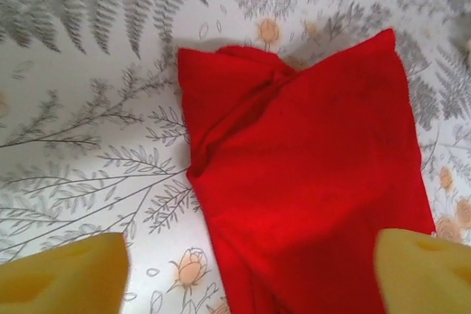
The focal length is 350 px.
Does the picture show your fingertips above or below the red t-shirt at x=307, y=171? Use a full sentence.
The fingertips appear below the red t-shirt at x=307, y=171 in the picture.
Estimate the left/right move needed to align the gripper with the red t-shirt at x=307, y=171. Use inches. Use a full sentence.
Centering the tool tip on the red t-shirt at x=307, y=171 calls for a sideways translation of 1.4 inches to the right.
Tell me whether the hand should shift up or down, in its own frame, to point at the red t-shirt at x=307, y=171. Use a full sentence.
To aim directly at the red t-shirt at x=307, y=171, the end effector must shift, in its own frame, down.
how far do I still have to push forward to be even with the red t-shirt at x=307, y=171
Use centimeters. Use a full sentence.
The fingertips would draw even with the red t-shirt at x=307, y=171 after a forward move of 11.4 centimeters.
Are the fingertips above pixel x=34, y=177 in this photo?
No.
